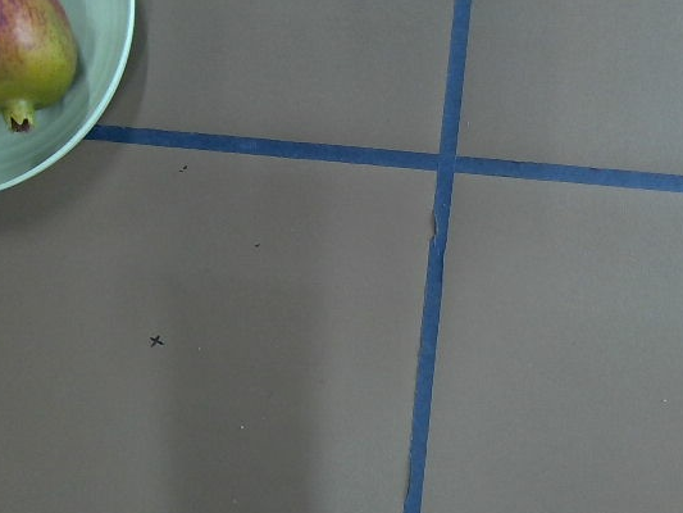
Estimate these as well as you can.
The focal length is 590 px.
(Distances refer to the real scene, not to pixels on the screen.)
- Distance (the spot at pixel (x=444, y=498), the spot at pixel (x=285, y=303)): 15.4 centimeters.
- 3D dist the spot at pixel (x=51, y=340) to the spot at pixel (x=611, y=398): 34.5 centimeters.
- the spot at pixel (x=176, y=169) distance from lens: 36.7 centimeters.
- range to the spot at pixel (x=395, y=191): 36.1 centimeters.
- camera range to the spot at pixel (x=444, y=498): 35.9 centimeters.
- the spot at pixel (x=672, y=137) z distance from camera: 35.3 centimeters.
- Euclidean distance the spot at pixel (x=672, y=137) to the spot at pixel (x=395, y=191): 17.0 centimeters.
